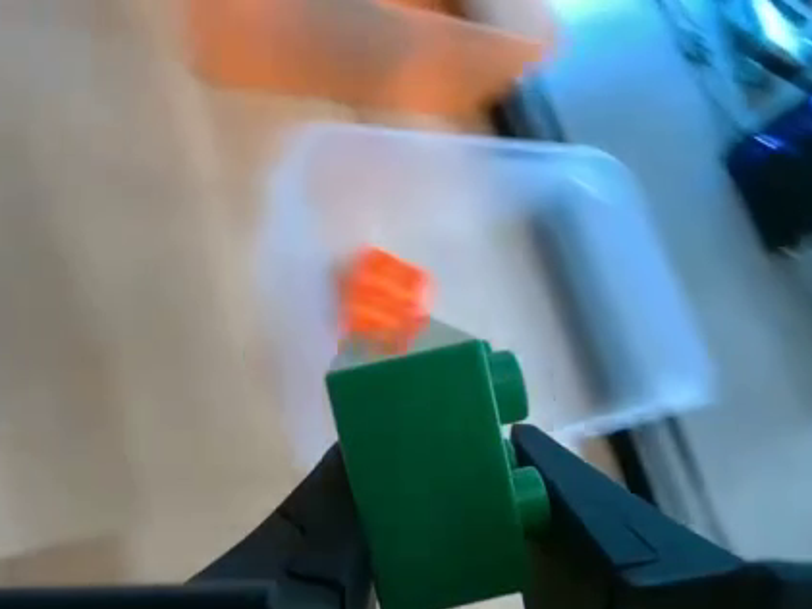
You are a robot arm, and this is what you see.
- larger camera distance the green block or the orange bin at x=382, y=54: the orange bin
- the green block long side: 32mm
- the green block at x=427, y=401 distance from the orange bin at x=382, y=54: 257mm
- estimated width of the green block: 20mm
